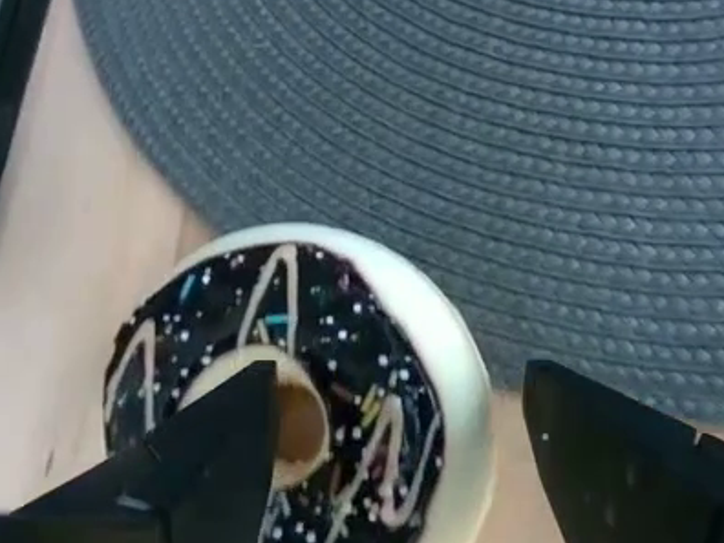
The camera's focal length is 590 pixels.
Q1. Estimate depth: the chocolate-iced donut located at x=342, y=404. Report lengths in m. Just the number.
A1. 0.104

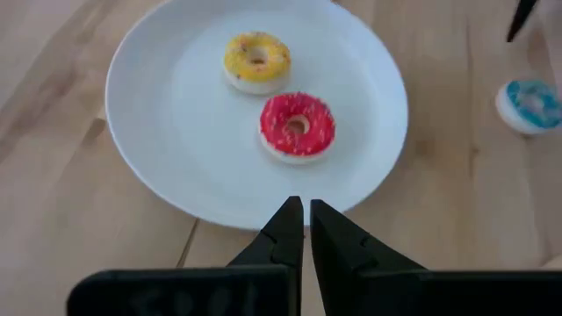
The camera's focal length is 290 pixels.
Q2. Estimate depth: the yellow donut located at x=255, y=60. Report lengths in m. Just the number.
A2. 0.204

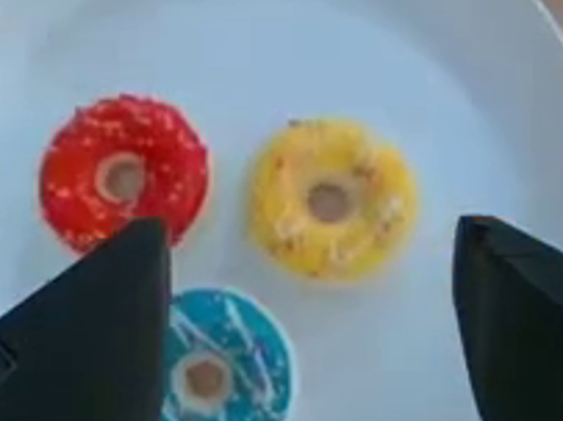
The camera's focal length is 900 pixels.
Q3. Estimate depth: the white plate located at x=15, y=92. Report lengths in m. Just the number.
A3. 0.271

